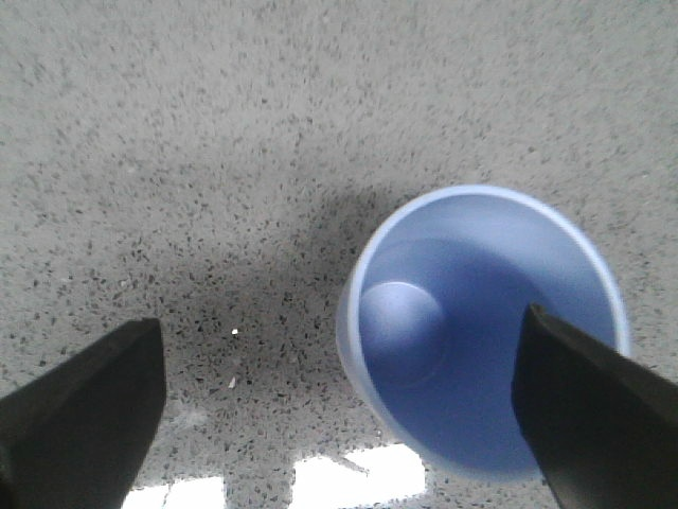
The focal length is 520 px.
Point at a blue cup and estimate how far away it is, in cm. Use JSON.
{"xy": [443, 281], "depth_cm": 23.1}
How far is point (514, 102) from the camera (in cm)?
27.9
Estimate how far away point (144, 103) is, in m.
0.252
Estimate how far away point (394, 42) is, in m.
0.278
